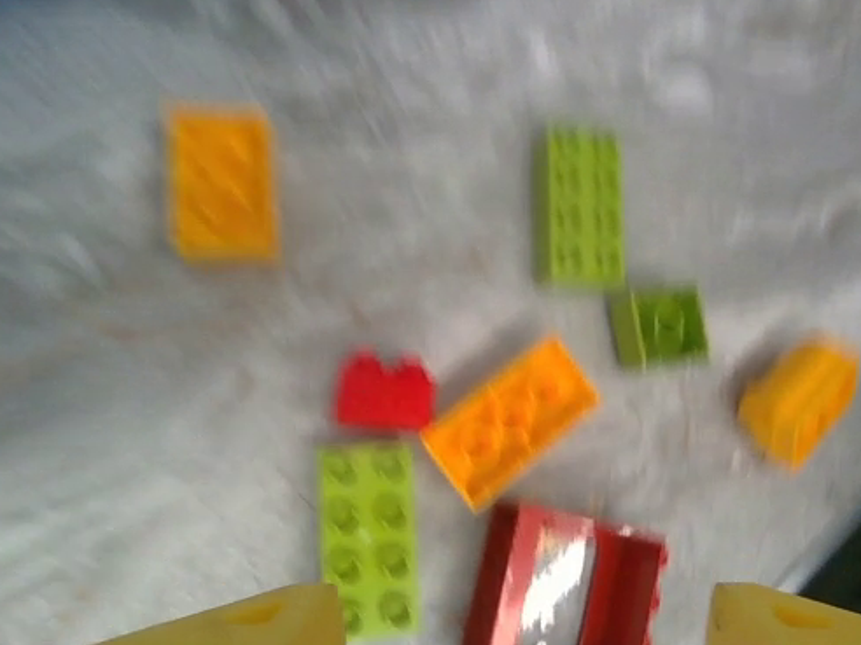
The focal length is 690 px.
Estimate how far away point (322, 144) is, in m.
0.261
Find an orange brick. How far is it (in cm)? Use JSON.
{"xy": [506, 420], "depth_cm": 25.1}
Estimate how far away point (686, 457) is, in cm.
29.3
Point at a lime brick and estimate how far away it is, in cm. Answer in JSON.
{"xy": [368, 535], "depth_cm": 22.9}
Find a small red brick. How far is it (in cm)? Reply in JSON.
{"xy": [385, 390], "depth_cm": 22.6}
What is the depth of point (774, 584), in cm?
29.9
